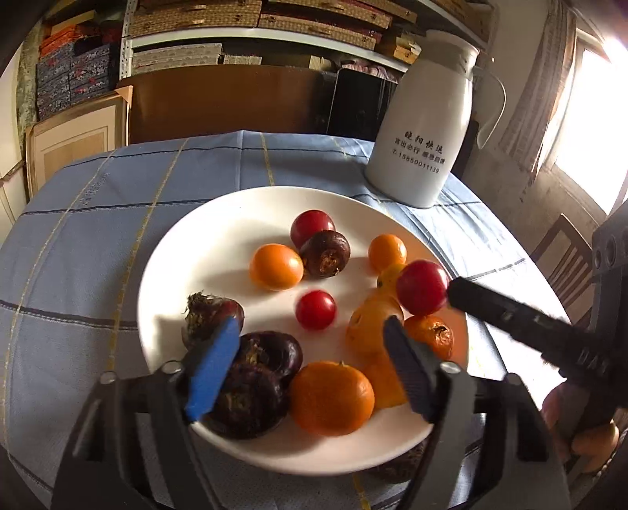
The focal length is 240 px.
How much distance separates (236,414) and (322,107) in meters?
1.143

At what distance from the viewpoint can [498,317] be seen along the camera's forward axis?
3.64 inches

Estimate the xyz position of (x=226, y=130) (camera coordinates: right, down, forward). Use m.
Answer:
(-0.359, -0.544, 0.884)

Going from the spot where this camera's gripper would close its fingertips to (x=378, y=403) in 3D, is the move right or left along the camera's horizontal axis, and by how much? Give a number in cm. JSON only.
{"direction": "right", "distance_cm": 4.0}

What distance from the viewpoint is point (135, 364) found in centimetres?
12.7

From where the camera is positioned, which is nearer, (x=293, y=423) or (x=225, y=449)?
(x=225, y=449)

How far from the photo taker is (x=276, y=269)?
0.171 m

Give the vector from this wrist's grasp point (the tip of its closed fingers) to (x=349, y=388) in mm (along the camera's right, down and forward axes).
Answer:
(18, 27, -30)

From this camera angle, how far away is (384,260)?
0.685ft

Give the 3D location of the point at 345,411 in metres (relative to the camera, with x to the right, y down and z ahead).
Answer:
(0.016, 0.071, 0.095)

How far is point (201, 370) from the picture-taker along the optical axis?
7.1cm

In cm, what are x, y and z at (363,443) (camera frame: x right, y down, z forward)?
(2.9, 10.3, 10.3)

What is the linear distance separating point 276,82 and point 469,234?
0.934 m

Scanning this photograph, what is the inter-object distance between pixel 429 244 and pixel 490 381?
0.846 feet

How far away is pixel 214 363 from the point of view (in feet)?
0.263

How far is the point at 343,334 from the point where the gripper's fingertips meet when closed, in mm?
58

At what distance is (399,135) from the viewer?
0.309 m

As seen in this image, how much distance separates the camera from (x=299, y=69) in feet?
2.612

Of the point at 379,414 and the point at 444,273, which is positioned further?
the point at 444,273

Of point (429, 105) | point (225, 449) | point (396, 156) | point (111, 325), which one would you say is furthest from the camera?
point (396, 156)

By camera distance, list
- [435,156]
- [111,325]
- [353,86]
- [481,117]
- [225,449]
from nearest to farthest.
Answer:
[225,449] < [111,325] < [435,156] < [353,86] < [481,117]

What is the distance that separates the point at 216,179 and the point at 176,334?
24.1 centimetres

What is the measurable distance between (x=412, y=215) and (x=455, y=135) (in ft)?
0.487

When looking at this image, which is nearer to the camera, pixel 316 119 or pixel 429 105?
pixel 429 105

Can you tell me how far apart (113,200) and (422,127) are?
444 mm

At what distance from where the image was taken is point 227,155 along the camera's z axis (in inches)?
14.32

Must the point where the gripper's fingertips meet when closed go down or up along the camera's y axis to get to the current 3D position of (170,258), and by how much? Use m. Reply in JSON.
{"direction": "up", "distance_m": 0.034}
